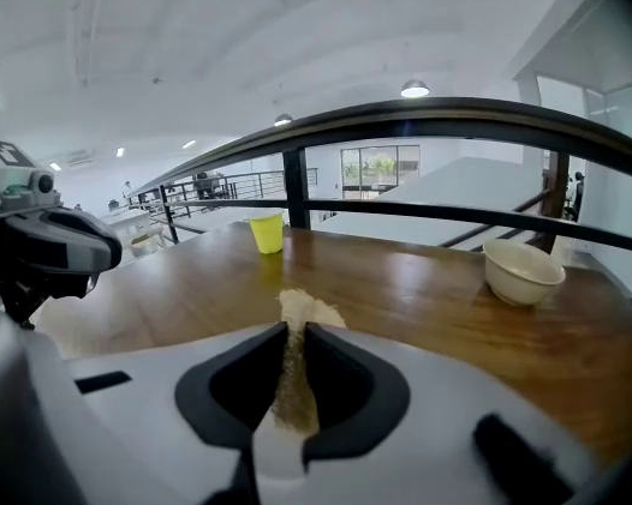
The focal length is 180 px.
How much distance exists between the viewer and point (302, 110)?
4419mm

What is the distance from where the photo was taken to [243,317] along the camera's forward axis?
0.20m

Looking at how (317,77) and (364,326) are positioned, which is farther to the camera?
(317,77)

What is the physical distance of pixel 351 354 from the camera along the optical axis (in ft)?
0.24

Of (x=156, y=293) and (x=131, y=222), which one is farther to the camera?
(x=131, y=222)

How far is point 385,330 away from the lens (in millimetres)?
171

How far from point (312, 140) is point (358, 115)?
13.8 cm

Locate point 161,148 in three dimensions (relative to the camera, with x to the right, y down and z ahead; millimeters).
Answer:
(-3881, -2591, 3165)

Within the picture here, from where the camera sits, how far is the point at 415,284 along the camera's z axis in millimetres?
229

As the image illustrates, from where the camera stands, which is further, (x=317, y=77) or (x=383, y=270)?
(x=317, y=77)

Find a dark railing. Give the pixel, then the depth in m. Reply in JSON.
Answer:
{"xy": [451, 115], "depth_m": 0.252}

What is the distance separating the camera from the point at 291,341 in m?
0.11

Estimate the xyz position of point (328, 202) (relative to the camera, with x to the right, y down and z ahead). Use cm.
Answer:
(3.7, -14.0, 49.2)

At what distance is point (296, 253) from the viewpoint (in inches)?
13.36

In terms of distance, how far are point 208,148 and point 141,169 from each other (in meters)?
1.93

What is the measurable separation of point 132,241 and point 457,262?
4.803ft

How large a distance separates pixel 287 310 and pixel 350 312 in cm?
9.7

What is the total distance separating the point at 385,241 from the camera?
36.0 cm
